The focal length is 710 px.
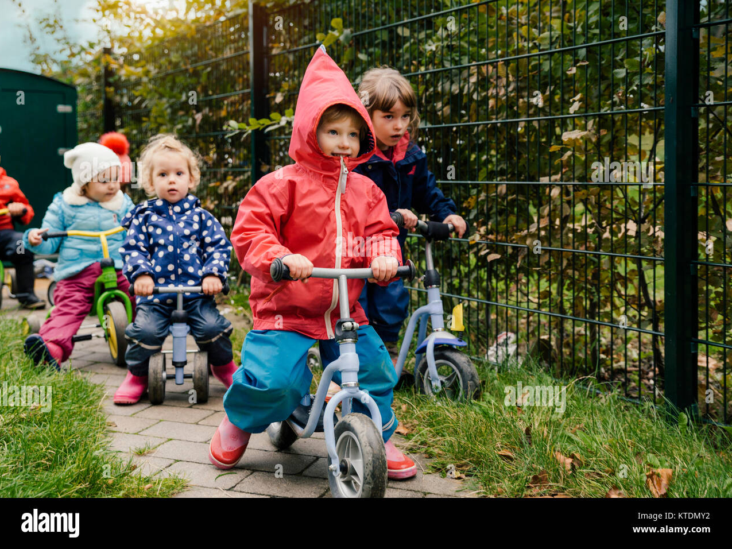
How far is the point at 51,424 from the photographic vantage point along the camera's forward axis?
306 cm

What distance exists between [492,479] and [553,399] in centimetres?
81

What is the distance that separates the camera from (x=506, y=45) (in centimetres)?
422

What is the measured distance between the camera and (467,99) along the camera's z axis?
4.52 meters

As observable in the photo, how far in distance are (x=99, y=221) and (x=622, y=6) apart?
355 cm

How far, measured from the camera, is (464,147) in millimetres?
4680

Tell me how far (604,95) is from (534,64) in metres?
0.56

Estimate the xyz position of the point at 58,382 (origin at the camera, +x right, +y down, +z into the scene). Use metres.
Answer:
(-1.65, 0.58, 3.79)

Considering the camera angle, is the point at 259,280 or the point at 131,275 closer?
the point at 259,280

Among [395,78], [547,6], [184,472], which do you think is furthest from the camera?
[547,6]

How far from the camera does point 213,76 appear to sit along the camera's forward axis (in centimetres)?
730

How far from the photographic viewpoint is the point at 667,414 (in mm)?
3288

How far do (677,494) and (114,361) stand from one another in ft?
12.3

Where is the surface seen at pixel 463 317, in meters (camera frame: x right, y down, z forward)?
(0.66, 0.29, 4.78)

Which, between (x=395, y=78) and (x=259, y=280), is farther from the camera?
(x=395, y=78)

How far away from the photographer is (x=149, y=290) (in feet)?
12.4

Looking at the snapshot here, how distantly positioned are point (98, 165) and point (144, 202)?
0.95 meters

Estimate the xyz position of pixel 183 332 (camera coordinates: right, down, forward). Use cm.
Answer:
(-102, 33, 396)

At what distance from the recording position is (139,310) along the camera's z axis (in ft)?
13.5

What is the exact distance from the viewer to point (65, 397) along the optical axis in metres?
3.61

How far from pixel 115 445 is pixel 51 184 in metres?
6.82
